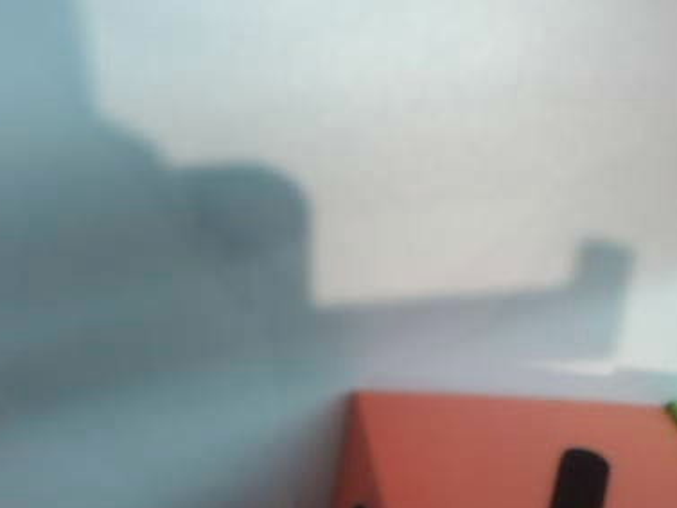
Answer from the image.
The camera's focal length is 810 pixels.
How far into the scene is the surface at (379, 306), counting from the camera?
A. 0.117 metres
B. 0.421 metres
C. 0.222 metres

A.

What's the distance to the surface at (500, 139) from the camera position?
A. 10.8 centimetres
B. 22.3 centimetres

A.

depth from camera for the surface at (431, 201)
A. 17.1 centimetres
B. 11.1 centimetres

B.

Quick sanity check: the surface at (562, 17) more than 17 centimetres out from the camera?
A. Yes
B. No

B.

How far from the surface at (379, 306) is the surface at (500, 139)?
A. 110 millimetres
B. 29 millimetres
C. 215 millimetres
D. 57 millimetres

B.

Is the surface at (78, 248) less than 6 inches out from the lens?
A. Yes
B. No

A.

